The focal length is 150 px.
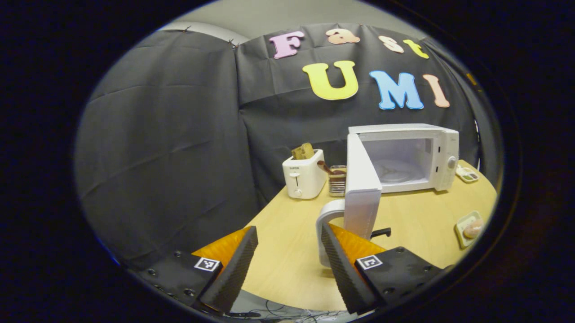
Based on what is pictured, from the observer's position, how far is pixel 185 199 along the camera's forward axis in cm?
56.8

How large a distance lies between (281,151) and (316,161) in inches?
15.50

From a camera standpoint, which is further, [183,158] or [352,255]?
[183,158]

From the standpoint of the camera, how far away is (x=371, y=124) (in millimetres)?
738

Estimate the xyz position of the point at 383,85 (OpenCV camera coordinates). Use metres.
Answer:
(0.617, -0.574, 0.633)

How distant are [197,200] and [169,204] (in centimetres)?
17.0

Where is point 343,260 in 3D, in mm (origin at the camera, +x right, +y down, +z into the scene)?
(38, 74, 71)

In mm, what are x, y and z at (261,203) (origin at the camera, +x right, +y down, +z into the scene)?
(-200, 343, 1044)

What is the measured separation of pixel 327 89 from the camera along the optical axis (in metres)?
0.749

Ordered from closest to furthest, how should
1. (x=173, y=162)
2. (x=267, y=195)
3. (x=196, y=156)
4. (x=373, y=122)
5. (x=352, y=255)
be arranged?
(x=352, y=255) → (x=173, y=162) → (x=196, y=156) → (x=373, y=122) → (x=267, y=195)

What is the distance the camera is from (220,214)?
73.2 cm

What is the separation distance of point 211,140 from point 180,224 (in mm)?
544

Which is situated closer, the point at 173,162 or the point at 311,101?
the point at 173,162

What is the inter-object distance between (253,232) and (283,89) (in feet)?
3.017

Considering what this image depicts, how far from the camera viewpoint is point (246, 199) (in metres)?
0.895

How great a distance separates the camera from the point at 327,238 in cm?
11.5

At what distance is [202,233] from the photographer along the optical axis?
61.2 cm

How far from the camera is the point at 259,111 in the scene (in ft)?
2.816

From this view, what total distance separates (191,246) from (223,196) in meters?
0.406

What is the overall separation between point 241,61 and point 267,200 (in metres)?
1.272

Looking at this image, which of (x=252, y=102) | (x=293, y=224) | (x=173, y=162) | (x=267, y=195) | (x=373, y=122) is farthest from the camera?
(x=267, y=195)

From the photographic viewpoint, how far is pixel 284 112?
2.733 feet

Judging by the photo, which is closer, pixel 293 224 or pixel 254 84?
pixel 293 224
